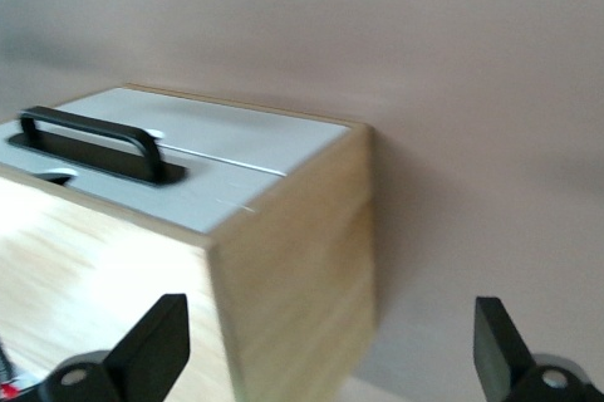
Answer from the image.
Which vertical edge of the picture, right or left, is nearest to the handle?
left

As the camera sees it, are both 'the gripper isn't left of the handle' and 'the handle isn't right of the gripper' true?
yes

